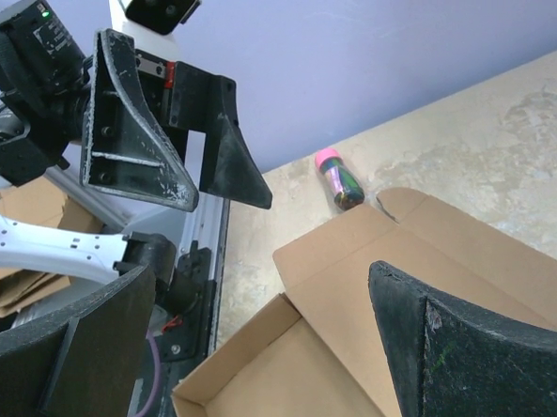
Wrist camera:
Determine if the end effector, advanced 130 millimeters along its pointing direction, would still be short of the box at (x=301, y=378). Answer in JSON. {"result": false}
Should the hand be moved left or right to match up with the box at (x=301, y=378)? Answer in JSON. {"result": "right"}
